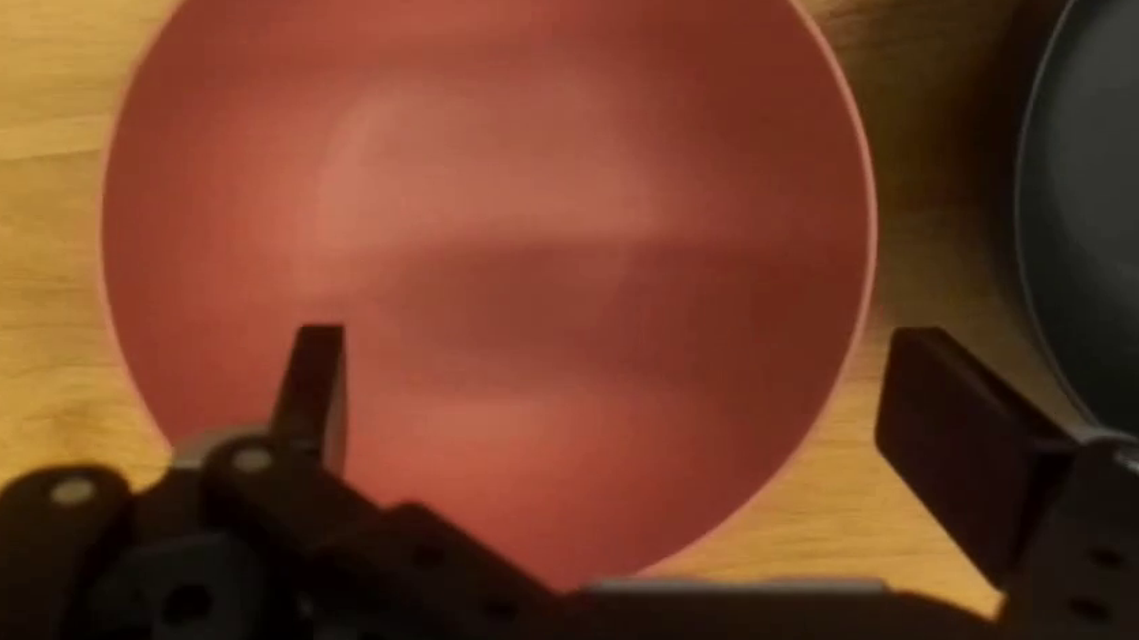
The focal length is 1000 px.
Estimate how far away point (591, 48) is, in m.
0.264
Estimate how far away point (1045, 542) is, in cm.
9.3
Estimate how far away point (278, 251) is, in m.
0.281
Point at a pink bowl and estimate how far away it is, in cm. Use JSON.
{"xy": [492, 136], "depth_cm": 27.8}
